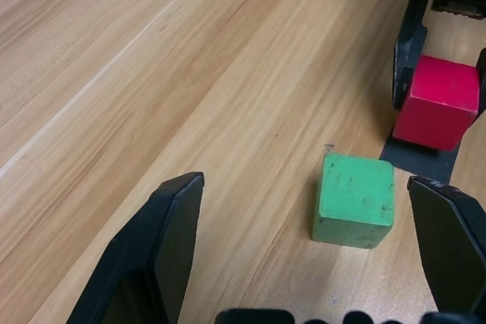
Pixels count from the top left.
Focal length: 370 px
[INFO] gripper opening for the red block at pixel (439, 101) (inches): 1.7
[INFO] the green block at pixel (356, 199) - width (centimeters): 4.1
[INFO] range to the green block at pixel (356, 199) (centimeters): 19.6
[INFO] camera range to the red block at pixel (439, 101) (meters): 0.213
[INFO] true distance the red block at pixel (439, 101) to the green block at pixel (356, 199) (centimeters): 7.8
